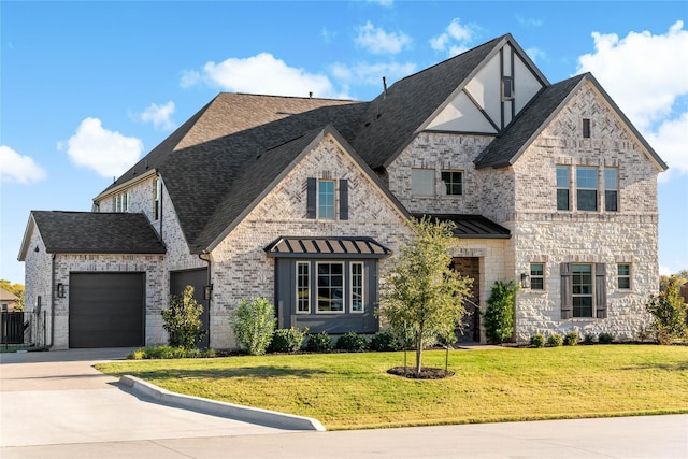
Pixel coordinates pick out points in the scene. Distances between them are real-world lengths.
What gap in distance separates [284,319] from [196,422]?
11.3 meters

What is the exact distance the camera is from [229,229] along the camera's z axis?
27375mm

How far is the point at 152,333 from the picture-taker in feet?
109

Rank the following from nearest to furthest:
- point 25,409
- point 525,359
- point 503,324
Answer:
point 25,409
point 525,359
point 503,324

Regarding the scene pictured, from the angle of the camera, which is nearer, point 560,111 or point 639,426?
point 639,426

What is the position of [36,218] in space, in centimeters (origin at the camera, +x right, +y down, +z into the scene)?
(-1178, -41, 3447)

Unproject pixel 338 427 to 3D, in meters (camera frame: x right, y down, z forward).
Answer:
(-0.11, 3.71, 16.91)

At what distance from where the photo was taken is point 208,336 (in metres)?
27.9

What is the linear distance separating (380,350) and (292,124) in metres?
13.6

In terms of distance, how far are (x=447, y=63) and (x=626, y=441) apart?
77.7 ft

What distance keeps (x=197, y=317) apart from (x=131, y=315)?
22.4 ft

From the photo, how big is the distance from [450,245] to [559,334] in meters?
9.83

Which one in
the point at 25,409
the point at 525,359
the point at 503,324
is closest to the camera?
the point at 25,409

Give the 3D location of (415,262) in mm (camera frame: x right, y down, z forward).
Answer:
(1763, 822, 22219)

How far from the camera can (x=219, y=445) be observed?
560 inches

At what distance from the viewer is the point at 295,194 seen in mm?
28625

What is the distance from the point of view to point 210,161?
34.3 metres

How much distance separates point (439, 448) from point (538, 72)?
22.8 meters

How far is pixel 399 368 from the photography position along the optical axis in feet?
74.6

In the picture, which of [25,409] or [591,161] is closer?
[25,409]

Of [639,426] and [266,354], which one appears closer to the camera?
[639,426]

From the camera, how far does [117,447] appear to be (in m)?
13.9

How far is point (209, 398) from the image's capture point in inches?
740
